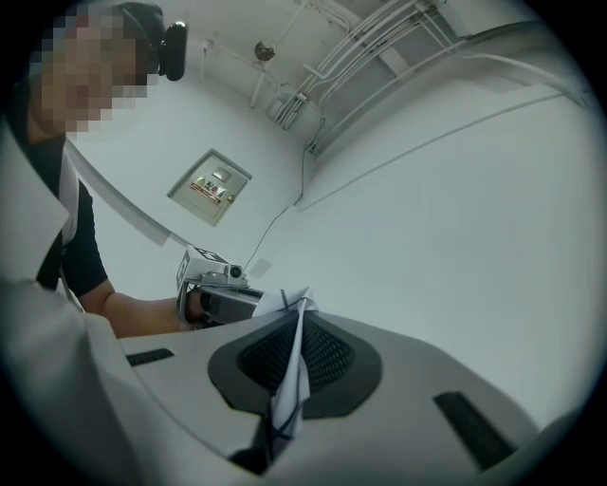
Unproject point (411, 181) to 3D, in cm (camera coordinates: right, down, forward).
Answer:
(35.6, -19.9, 39.2)

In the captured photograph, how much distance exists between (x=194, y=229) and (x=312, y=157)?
4.854 ft

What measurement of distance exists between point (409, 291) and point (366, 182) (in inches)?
20.88

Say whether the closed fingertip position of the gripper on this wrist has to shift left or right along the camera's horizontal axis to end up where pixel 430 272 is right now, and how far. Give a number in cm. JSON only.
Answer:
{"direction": "right", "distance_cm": 26.6}

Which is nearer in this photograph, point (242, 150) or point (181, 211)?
point (181, 211)

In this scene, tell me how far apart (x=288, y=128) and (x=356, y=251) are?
1.740 m

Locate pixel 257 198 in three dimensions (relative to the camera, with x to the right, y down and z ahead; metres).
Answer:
(-0.409, -0.376, 1.205)

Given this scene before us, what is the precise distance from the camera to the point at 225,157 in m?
1.092

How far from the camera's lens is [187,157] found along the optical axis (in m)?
0.920

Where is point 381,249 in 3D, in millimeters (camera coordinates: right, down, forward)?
(218, 21, 373)

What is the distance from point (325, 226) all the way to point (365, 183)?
28.2cm

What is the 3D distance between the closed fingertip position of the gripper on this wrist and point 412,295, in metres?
0.274

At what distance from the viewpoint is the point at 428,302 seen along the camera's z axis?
210mm

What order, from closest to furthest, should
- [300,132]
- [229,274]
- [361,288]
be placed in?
[229,274] < [361,288] < [300,132]

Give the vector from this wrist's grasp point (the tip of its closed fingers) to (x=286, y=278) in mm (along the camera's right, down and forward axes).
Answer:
(-81, 140, 623)

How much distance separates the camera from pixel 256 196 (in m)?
1.202

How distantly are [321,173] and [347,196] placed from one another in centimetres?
80.4

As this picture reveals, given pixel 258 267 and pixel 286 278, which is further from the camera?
pixel 258 267

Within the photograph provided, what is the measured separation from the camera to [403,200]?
38.5 centimetres

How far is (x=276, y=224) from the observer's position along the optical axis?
3.948ft

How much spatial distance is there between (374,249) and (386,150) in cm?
57.4

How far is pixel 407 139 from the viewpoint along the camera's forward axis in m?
0.500

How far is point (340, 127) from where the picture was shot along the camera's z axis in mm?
1239

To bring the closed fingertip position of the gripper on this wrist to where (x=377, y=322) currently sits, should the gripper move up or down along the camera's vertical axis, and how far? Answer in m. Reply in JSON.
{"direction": "down", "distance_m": 0.126}

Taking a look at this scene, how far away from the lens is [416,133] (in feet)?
1.496

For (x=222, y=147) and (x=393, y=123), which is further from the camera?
(x=222, y=147)

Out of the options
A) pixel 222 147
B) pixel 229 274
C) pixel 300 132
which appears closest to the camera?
pixel 229 274
